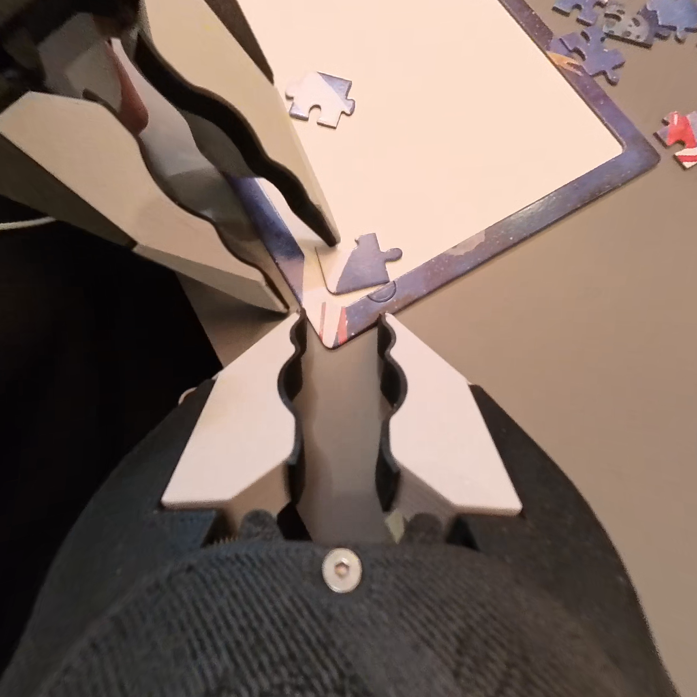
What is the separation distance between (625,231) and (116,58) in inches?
9.48

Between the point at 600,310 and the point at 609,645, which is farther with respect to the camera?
the point at 600,310

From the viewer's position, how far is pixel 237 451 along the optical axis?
7.3cm

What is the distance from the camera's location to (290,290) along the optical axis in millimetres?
159

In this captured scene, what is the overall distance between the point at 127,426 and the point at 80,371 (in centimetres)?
3.0

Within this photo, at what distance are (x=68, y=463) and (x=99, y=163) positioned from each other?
0.11 m

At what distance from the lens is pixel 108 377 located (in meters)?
0.14

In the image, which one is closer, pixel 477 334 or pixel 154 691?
pixel 154 691

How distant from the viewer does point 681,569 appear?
142 mm

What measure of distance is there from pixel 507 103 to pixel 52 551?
306 mm

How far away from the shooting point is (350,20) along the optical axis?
192 millimetres

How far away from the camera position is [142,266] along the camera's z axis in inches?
6.12

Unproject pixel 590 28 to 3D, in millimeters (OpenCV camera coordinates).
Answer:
(149, -197, 201)

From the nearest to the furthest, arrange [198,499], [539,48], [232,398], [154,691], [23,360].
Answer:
1. [154,691]
2. [198,499]
3. [232,398]
4. [23,360]
5. [539,48]

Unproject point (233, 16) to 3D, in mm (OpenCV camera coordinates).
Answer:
(-38, -110, 106)

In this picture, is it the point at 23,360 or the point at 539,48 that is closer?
the point at 23,360

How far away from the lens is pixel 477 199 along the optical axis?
174mm

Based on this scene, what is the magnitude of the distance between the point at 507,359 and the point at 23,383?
8.02 inches

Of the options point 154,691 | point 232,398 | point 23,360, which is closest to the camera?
point 154,691

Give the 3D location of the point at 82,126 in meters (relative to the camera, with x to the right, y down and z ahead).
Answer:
(-0.076, -0.063, 0.091)

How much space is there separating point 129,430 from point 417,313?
0.467ft

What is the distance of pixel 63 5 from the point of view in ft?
0.29

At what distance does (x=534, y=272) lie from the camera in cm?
16.7
